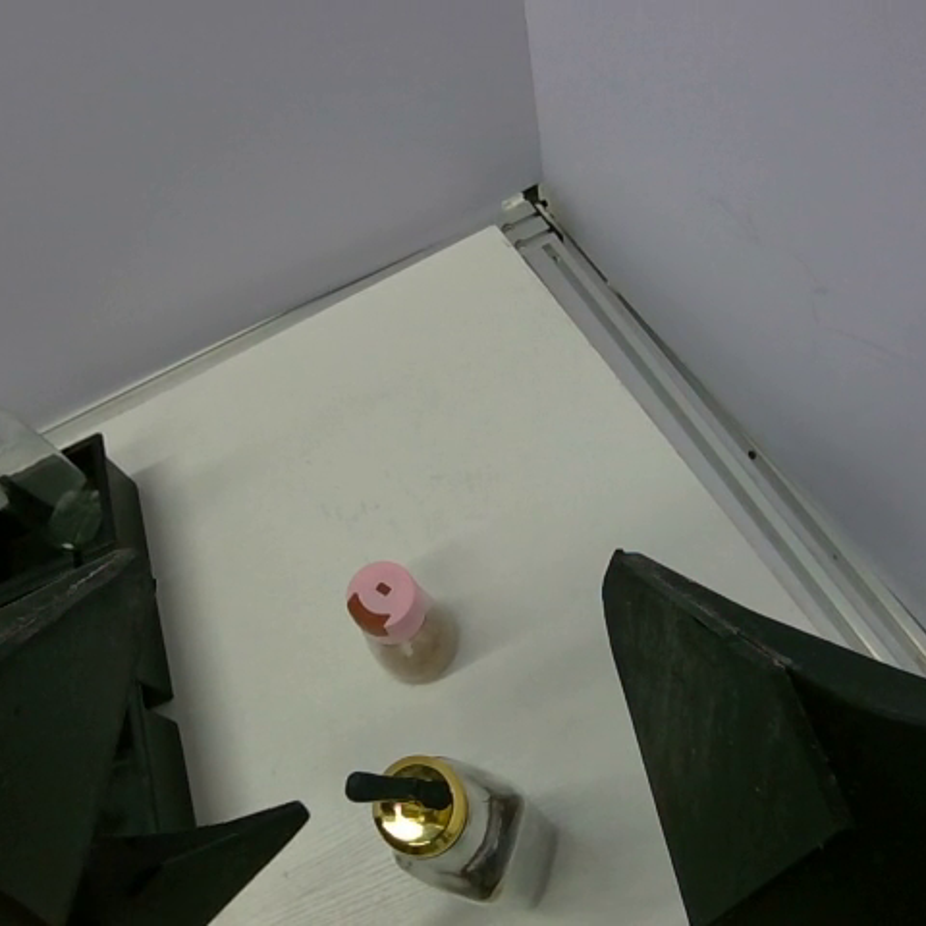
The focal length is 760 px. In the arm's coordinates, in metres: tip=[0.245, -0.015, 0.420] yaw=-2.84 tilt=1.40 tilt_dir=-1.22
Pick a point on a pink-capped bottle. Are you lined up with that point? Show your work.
Pink-capped bottle: pixel (392, 618)
Going straight down, the gripper lands at: (546, 807)
Gap right in the image ≈ -0.077 m
Gap up in the image ≈ 0.103 m
Image right, in the arm's axes = (cos(yaw), sin(yaw)) = (cos(-2.84), sin(-2.84)) = (-0.955, -0.297)
Image up, in the arm's axes = (-sin(yaw), cos(yaw)) = (0.297, -0.955)
Move = gap right × image right + gap up × image up = -0.077 × (-0.955, -0.297) + 0.103 × (0.297, -0.955) = (0.104, -0.075) m
Target = tip + move = (0.245, -0.015) + (0.104, -0.075) = (0.349, -0.090) m
Length of the move = √(0.104² + (-0.075)²) = 0.128 m
Lined up (within 0.02 m)? 0.128 ≥ 0.02, so no
